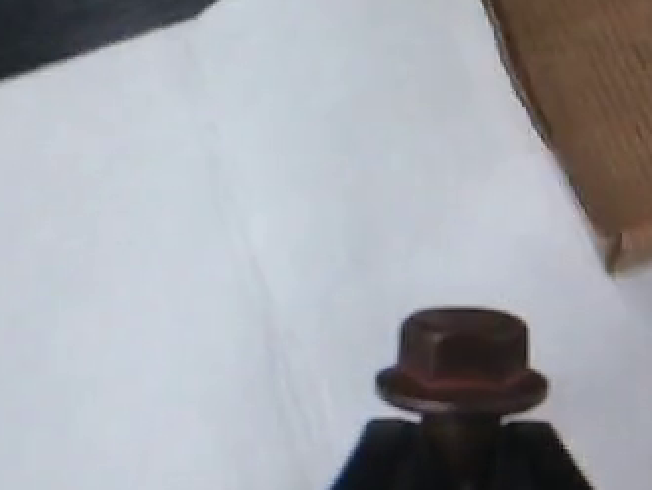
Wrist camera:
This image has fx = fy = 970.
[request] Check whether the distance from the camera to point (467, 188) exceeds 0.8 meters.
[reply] no
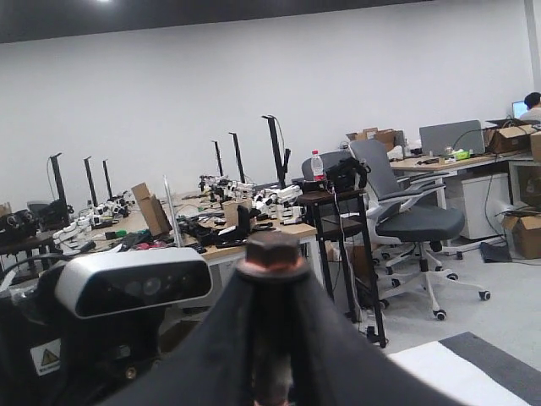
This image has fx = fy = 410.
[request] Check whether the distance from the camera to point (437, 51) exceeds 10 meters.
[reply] no
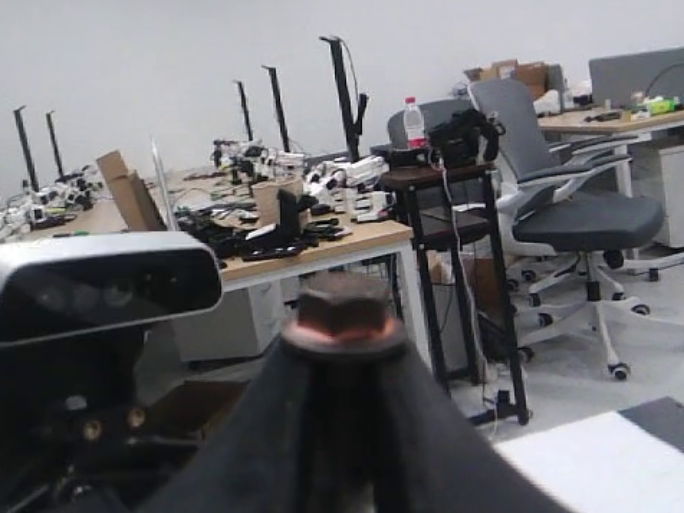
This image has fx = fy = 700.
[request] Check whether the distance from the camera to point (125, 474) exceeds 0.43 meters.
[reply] no
